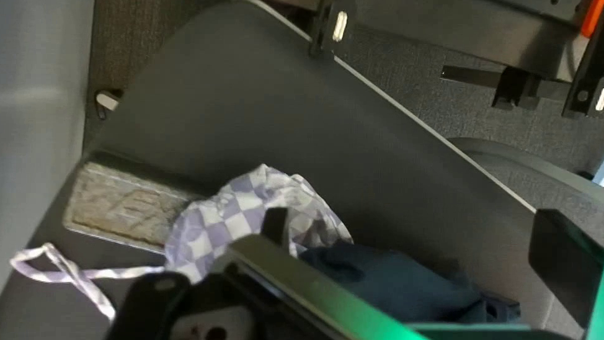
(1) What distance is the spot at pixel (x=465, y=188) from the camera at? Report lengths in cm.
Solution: Approx. 37.4 cm.
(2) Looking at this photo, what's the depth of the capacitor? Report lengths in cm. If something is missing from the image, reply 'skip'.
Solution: skip
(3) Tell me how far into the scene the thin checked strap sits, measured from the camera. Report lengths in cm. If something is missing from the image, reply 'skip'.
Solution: Approx. 34.6 cm.
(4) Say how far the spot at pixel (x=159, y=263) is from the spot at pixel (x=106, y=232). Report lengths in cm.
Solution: Approx. 4.7 cm.
